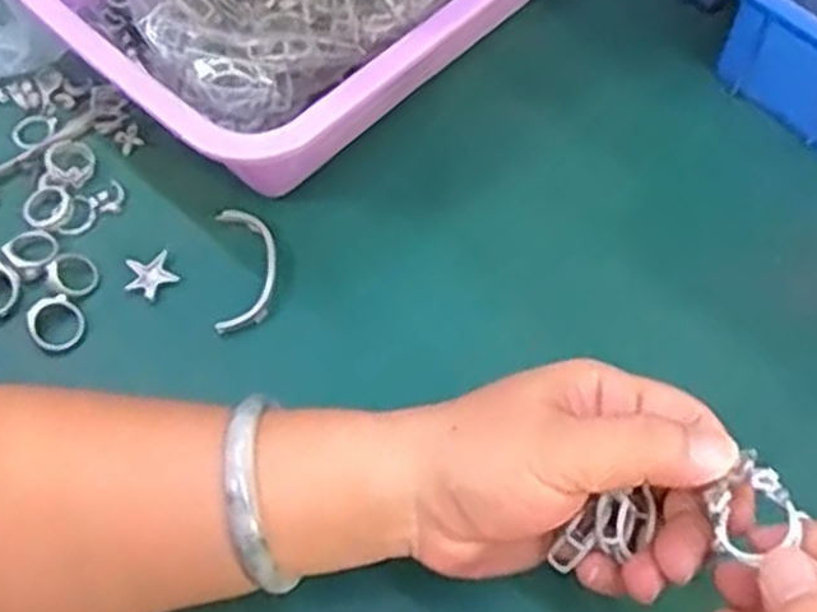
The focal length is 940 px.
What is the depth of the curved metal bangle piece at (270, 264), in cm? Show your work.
Edges: (235, 208), (234, 332)
Actual size ≈ 5.9 cm
Size in the image = sqrt((235 - 234)^2 + (332 - 208)^2) = 124 px
Distance from the camera = focal length * actual size / size in the image = 940 * 5.9 / 124 = 44.7 cm
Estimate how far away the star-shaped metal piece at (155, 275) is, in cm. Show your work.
Edges: (129, 281), (179, 281)
Actual size ≈ 2.4 cm
Size in the image = 179 - 129 = 50 px
Distance from the camera = focal length * actual size / size in the image = 940 * 2.4 / 50 = 45.1 cm
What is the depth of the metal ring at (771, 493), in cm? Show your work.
Edges: (739, 454), (801, 545)
Actual size ≈ 3.3 cm
Size in the image = sqrt((801 - 739)^2 + (545 - 454)^2) = 110 px
Distance from the camera = focal length * actual size / size in the image = 940 * 3.3 / 110 = 28.2 cm
